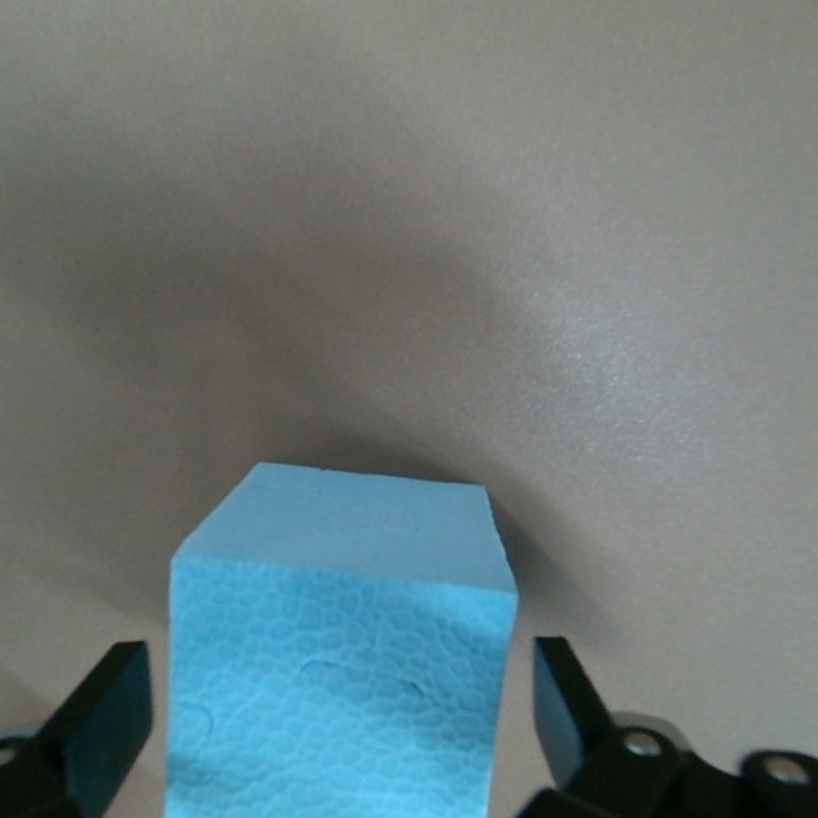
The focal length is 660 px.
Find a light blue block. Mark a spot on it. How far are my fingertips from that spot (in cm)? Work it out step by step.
Where the fingertips would meet: pixel (342, 651), depth ≈ 16.4 cm
Light blue block: pixel (341, 604), depth ≈ 10.8 cm
Forward = object depth − fingertip depth = 10.8 − 16.4 = -5.6 cm
Right of the fingertips ≈ 0.4 cm
Down from the fingertips ≈ -2.8 cm
Distance = √(forward² + right² + down²) = √((-5.6)² + 0.4² + (-2.8)²) = 6.3 cm
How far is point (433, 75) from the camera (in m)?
0.15
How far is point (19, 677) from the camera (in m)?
0.18
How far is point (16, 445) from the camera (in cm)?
16.9
